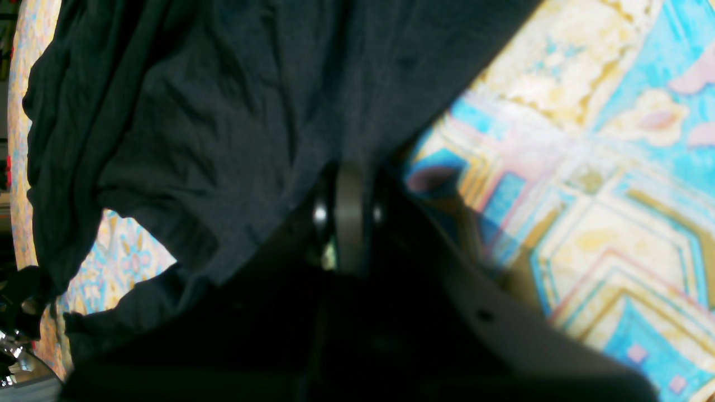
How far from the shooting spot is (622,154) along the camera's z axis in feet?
0.24

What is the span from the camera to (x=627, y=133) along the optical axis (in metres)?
0.07

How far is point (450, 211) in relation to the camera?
3.99 inches

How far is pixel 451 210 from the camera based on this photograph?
10.1 cm

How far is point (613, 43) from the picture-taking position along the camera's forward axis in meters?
0.07

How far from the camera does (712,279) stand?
66mm

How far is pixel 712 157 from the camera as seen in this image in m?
0.07
